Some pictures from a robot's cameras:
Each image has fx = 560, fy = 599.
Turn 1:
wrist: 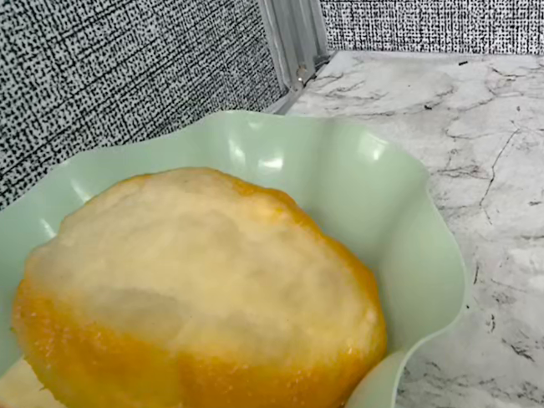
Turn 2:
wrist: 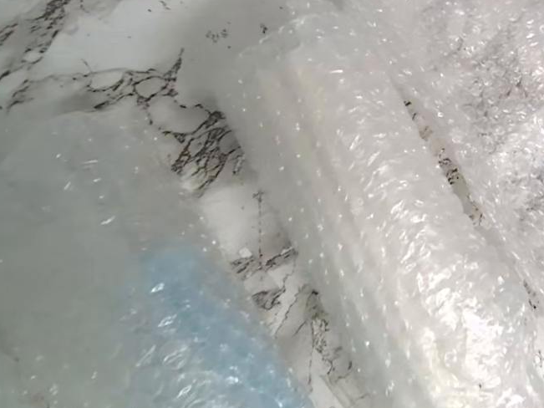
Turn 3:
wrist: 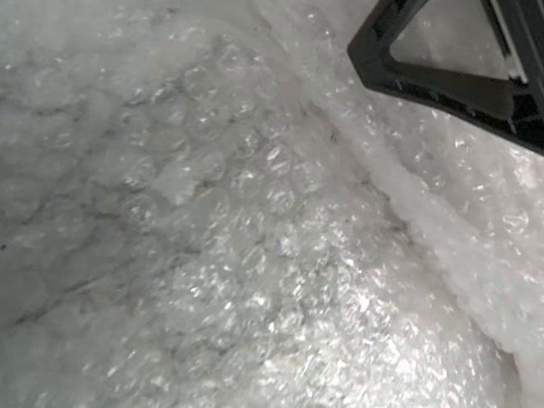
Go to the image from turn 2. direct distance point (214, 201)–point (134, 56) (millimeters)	74
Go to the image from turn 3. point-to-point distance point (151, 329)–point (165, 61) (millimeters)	70
